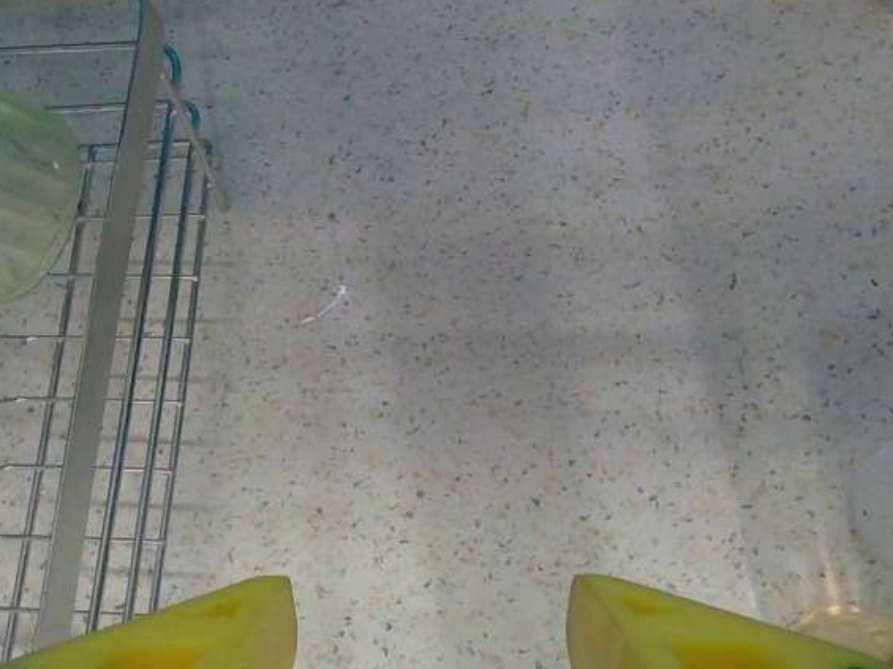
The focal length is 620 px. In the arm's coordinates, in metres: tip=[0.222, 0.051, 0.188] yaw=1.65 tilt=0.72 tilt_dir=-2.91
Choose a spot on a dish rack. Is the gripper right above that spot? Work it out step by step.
Dish rack: pixel (51, 393)
Going straight down, the gripper lands at: (484, 561)
Error right in the image ≈ -0.212 m
Error up in the image ≈ 0.080 m
Image right, in the arm's axes = (cos(yaw), sin(yaw)) = (cos(1.65), sin(1.65)) = (-0.079, 0.997)
Image up, in the arm's axes = (-sin(yaw), cos(yaw)) = (-0.997, -0.079)
Move = error right × image right + error up × image up = -0.212 × (-0.079, 0.997) + 0.080 × (-0.997, -0.079) = (-0.063, -0.218) m
Target = tip + move = (0.222, 0.051) + (-0.063, -0.218) = (0.159, -0.167) m
Length of the move = √((-0.063)² + (-0.218)²) = 0.227 m
Lined up (within 0.02 m)? 0.227 ≥ 0.02, so no
